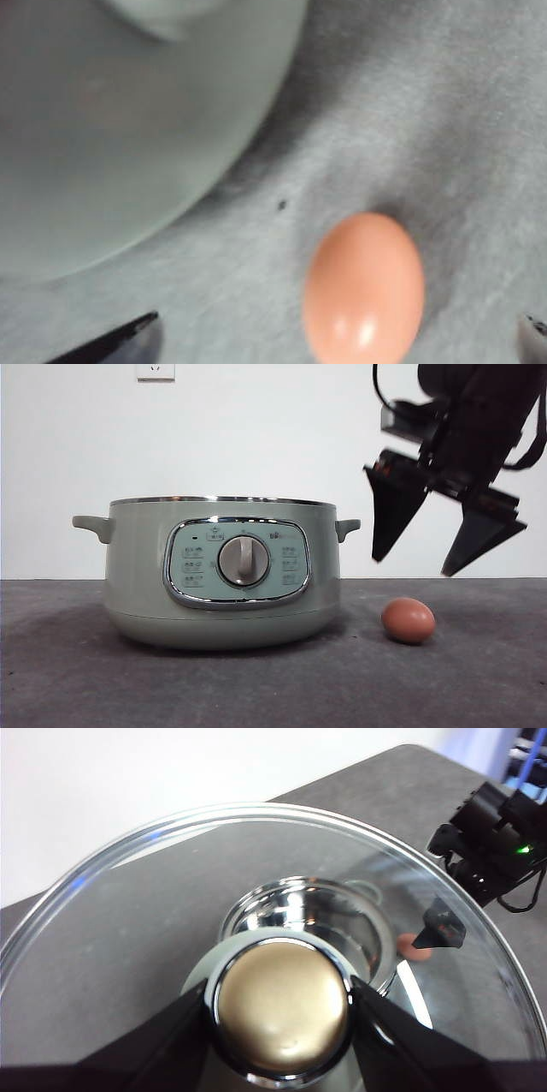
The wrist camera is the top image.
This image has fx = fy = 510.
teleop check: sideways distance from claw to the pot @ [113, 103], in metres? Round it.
left: 0.06 metres
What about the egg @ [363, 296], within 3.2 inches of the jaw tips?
yes
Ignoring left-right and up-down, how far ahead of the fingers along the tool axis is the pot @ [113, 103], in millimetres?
8 millimetres
